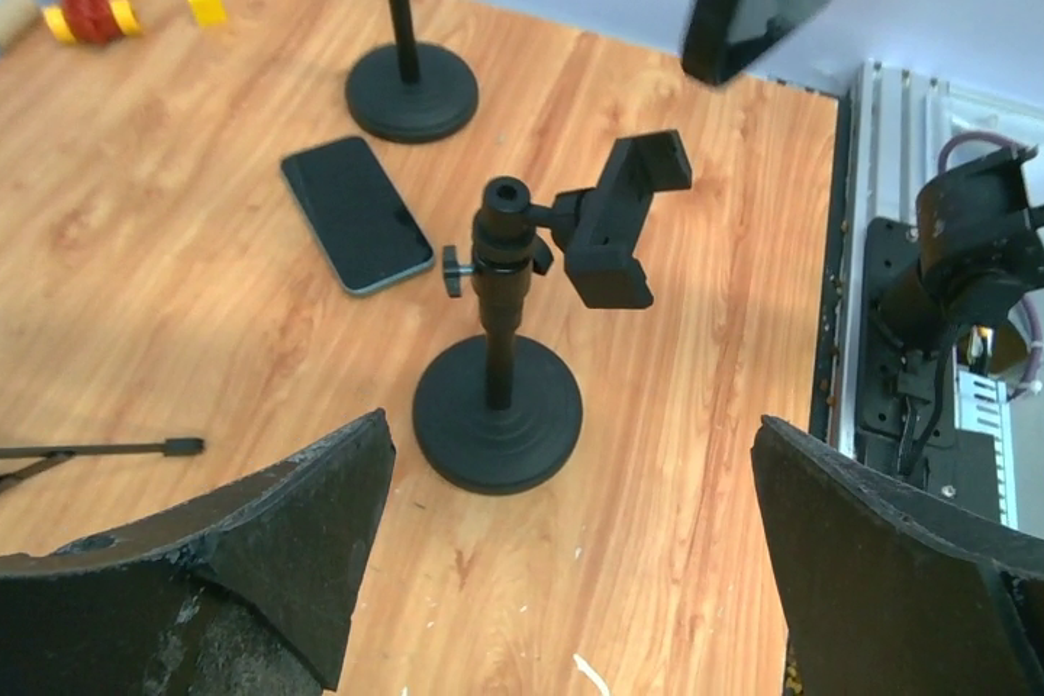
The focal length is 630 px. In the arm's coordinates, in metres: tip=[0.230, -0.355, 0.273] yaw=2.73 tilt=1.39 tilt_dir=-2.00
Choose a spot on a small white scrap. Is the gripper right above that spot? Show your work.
Small white scrap: at (582, 663)
Going straight down, the gripper lands at: (543, 588)
Offset right in the picture ≈ 0.023 m
Offset up in the picture ≈ -0.041 m
Picture right, in the arm's axes = (cos(yaw), sin(yaw)) = (cos(2.73), sin(2.73)) = (-0.916, 0.400)
Picture up, in the arm's axes = (-sin(yaw), cos(yaw)) = (-0.400, -0.916)
Move = offset right * picture right + offset up * picture up = 0.023 * (-0.916, 0.400) + (-0.041) * (-0.400, -0.916) = (-0.005, 0.047) m
New position = tip + move = (0.230, -0.355) + (-0.005, 0.047) = (0.225, -0.308) m
Length of the move = sqrt((-0.005)^2 + 0.047^2) = 0.047 m
Lined up (within 0.02 m)? 0.047 >= 0.02, so no
